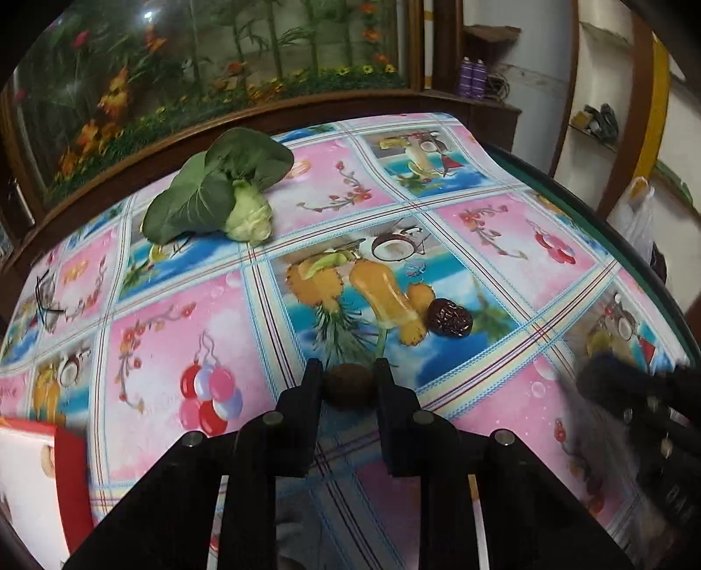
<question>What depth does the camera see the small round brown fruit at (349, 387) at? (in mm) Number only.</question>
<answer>106</answer>
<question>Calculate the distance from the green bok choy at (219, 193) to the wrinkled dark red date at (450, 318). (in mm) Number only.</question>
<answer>167</answer>
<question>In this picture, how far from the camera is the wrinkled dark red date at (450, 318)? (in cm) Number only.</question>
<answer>13.7</answer>
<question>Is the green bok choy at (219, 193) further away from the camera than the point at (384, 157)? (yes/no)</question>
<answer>no</answer>
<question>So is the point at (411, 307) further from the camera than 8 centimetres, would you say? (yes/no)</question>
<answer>yes</answer>
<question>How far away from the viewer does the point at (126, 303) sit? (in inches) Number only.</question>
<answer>6.3</answer>
